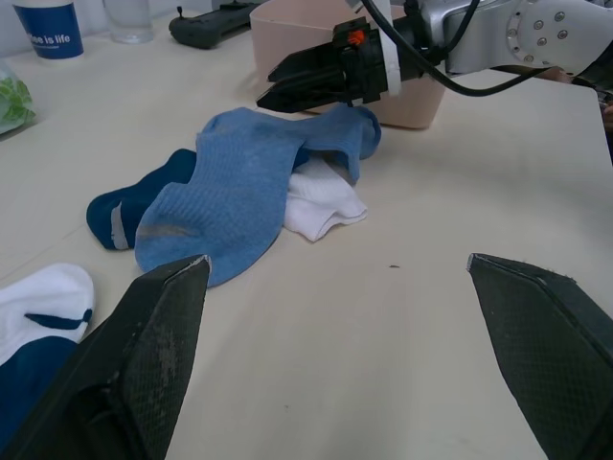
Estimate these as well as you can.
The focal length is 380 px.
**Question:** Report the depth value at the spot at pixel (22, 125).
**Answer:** Roughly 40.2 cm.

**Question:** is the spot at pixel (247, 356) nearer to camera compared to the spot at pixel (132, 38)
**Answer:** Yes.

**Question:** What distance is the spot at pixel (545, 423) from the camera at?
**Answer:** Roughly 7.1 cm.

